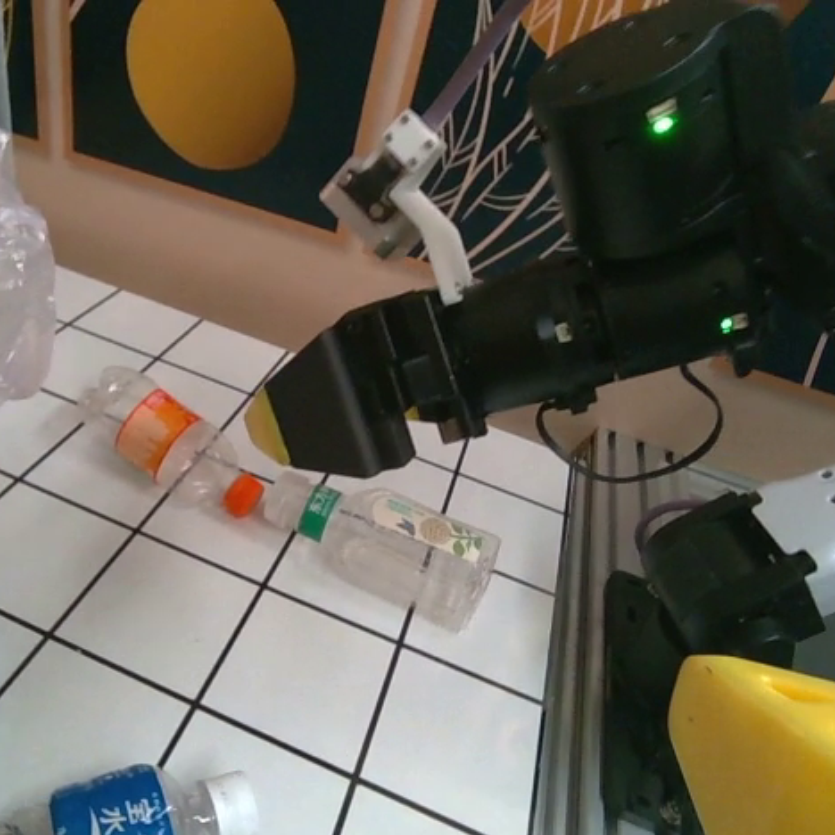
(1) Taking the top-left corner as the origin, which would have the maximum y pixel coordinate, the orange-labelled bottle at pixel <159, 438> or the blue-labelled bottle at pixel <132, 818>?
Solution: the blue-labelled bottle
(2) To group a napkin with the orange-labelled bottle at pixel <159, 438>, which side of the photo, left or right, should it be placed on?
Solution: left
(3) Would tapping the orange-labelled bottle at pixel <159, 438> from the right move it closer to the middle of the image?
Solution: no
